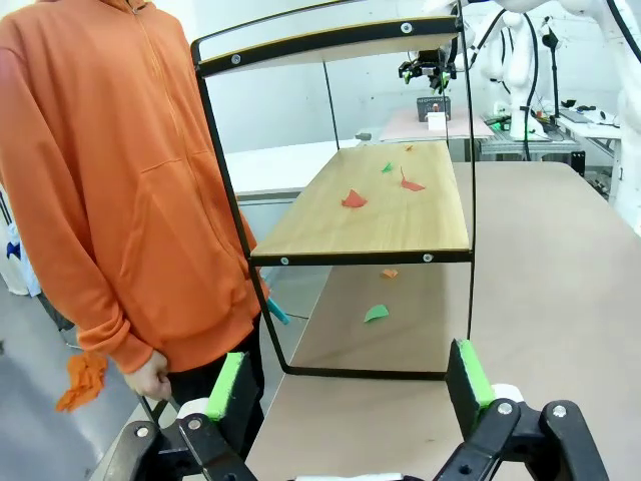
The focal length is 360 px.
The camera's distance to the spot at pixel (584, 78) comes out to 260.4 centimeters.
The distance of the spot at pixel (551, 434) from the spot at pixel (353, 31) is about 25.3 centimeters.
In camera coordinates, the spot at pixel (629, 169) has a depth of 68.3 centimeters.
